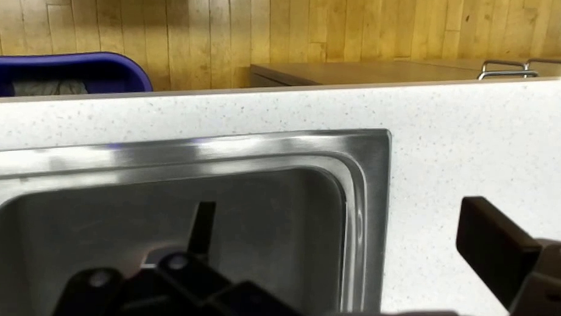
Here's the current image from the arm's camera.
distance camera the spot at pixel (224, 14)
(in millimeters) ~1239 millimeters
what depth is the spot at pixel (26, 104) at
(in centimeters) ~36.0 centimeters
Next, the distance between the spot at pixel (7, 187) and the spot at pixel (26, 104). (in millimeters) ~76 millimeters
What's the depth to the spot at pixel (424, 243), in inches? ~21.2 inches
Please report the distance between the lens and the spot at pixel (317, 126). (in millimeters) ~452 millimeters
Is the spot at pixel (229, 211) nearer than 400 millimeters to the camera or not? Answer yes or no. no
